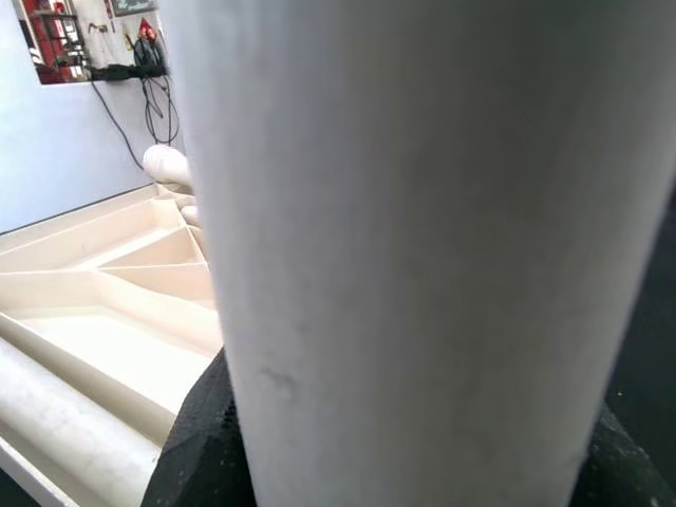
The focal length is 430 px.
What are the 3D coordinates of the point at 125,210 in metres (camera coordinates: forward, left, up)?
(0.401, 0.201, 0.036)

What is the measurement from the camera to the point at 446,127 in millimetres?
42

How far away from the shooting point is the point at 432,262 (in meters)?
0.05

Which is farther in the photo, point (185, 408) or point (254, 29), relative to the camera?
point (185, 408)

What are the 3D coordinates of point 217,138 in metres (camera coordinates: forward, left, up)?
(0.050, 0.014, 0.013)

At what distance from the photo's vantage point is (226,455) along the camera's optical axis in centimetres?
6.1

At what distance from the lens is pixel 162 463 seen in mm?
61

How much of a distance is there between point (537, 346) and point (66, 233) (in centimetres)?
39.6

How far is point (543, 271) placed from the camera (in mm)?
48

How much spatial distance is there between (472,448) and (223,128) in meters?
0.05

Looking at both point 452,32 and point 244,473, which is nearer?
point 452,32

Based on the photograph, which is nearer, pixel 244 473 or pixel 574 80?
pixel 574 80

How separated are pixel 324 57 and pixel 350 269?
22 mm

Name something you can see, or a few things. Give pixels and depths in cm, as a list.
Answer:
- leg (423, 254): 4.7 cm

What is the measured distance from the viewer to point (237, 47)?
4.5 cm

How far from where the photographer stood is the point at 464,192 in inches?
1.74

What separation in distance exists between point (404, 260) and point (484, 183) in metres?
0.01

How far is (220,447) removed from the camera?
0.201ft
